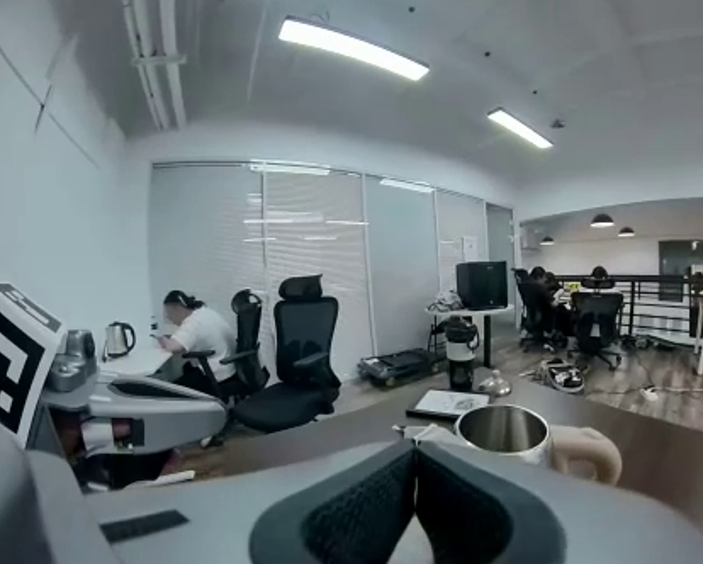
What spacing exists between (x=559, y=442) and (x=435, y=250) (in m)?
3.411

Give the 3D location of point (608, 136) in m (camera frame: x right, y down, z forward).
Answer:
(3.685, -2.460, 2.473)

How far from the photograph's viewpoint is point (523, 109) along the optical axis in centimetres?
290.9

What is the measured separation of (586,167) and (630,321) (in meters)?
2.598

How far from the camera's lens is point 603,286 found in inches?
68.37

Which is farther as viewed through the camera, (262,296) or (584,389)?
(262,296)

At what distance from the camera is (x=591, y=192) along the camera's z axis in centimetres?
288.3

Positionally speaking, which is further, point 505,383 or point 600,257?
point 600,257

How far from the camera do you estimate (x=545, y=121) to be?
301.2cm

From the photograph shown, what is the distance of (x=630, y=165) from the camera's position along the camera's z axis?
2.260m

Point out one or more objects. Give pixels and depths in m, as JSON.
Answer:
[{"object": "kettle", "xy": [503, 434], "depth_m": 0.228}]

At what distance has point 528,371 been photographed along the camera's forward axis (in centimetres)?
223.1

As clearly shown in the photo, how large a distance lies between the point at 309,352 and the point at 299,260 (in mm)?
1299

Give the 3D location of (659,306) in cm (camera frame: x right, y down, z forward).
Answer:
(484.4, 21.2, 225.6)

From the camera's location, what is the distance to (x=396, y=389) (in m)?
2.431

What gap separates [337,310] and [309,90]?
8.579 feet

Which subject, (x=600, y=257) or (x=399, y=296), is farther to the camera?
(x=600, y=257)

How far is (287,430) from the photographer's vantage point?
56.3cm
